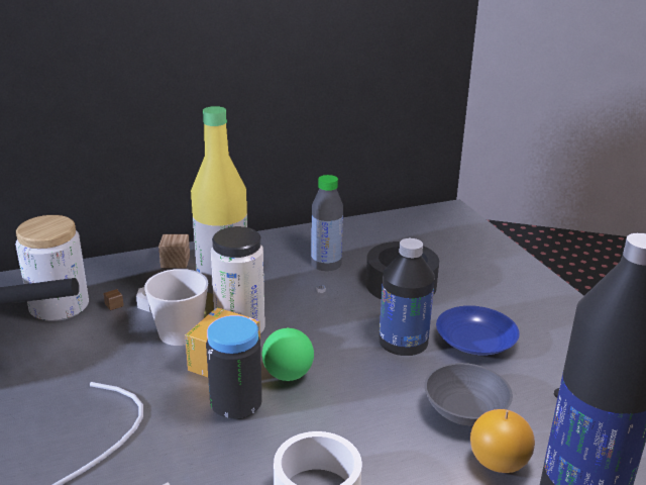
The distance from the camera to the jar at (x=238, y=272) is 99 centimetres.
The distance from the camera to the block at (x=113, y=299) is 110 centimetres.
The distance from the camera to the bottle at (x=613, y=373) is 68 centimetres.
